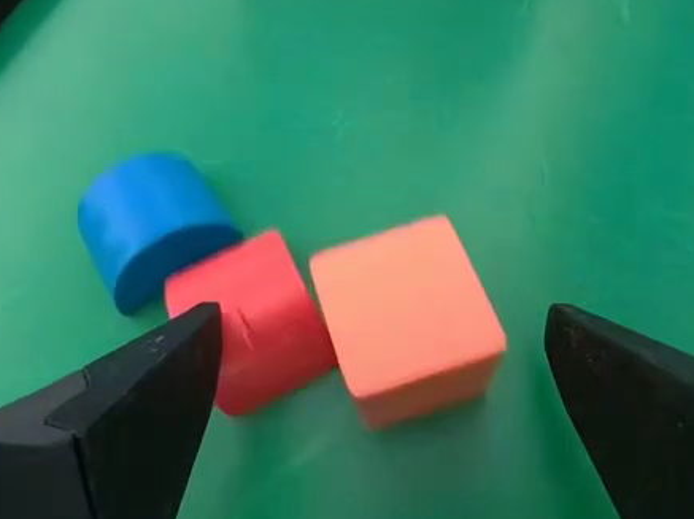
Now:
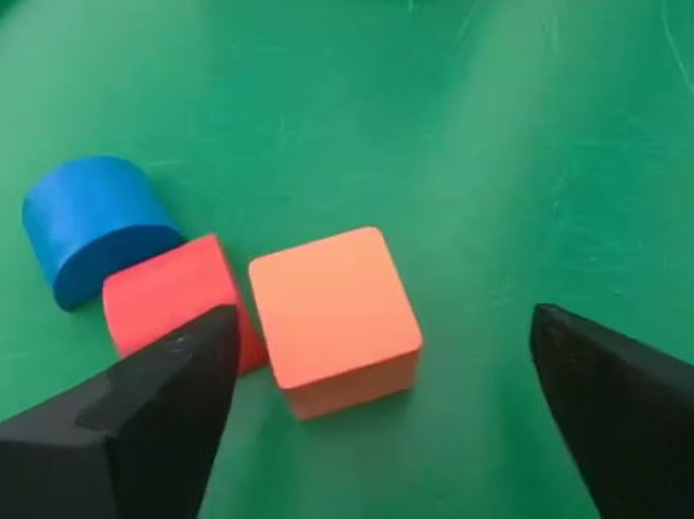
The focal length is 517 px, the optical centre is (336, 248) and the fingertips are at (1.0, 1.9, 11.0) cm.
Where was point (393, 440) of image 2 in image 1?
[463, 450]
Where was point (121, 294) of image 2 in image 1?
[183, 296]
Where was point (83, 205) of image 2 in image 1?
[138, 205]
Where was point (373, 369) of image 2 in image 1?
[451, 374]
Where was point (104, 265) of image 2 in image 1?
[164, 267]
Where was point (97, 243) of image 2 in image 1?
[156, 244]
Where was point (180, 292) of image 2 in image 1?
[243, 293]
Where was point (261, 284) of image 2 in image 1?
[324, 283]
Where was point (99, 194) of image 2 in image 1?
[154, 193]
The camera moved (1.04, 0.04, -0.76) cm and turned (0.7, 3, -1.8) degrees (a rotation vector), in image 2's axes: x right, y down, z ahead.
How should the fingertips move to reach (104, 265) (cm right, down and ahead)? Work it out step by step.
In image 1: (164, 267)
Lens distortion: small
Corrected for the turn = (164, 267) rotated by (-0.7, -3, 1.8) degrees = (133, 268)
Shift in x = 133 - 104 = 29 px
Pixels from centre = 133 - 336 = -203 px
Depth = (focal length * move right - pixels from centre * move ahead) / shift = (517 * 1.04 - (-203) * (-0.76)) / 29 = (537.68 - 154.28) / 29 = 383.4 / 29 = 13.2 cm
Right of the camera = (x - centre x) * depth / focal length = (104 - 336) * 13.2 / 517 = -5.9 cm
Down from the camera = (y - centre y) * depth / focal length = (265 - 248) * 13.2 / 517 = 0.4 cm
Offset = (right, down, depth) - fingertips = (-5.9, 0.4, 13.2) - (1.0, 1.9, 11.0) = (-6.9, -1.5, 2.2) cm
Between the fingers? no
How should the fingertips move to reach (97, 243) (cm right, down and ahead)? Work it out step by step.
In image 1: (156, 244)
Lens distortion: small
Corrected for the turn = (156, 244) rotated by (-0.7, -3, 1.8) degrees = (125, 244)
Shift in x = 125 - 97 = 28 px
Pixels from centre = 125 - 336 = -211 px
Depth = (focal length * move right - pixels from centre * move ahead) / shift = (517 * 1.04 - (-211) * (-0.76)) / 28 = (537.68 - 160.36) / 28 = 377.32 / 28 = 13.5 cm
Right of the camera = (x - centre x) * depth / focal length = (97 - 336) * 13.5 / 517 = -6.2 cm
Down from the camera = (y - centre y) * depth / focal length = (243 - 248) * 13.5 / 517 = -0.1 cm
Offset = (right, down, depth) - fingertips = (-6.2, -0.1, 13.5) - (1.0, 1.9, 11.0) = (-7.2, -2.0, 2.5) cm
Between the fingers? no
